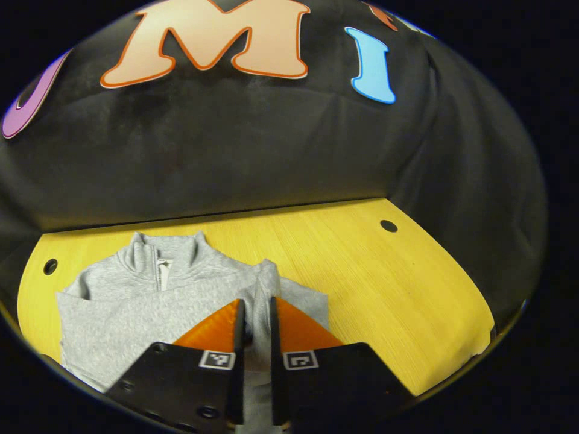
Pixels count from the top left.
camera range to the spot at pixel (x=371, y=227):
46.7cm
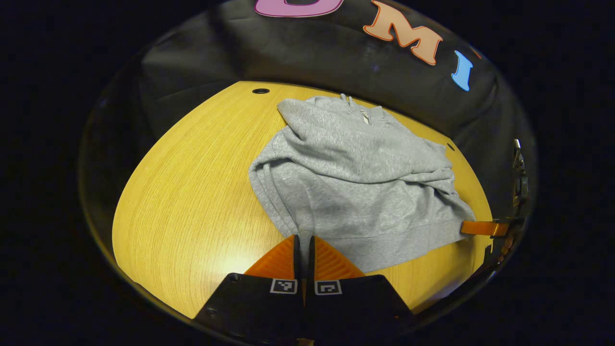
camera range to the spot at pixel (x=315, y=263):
9.5cm
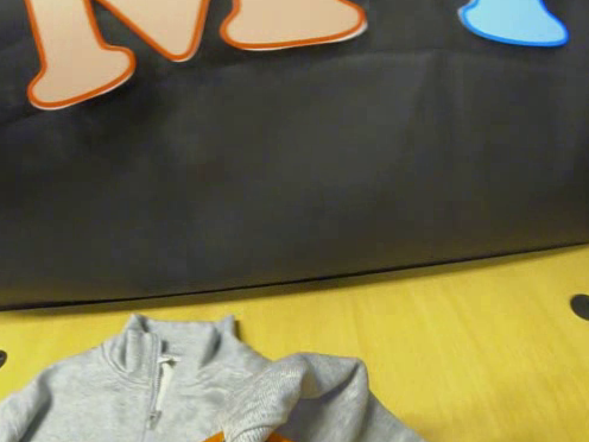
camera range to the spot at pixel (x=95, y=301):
51.3cm
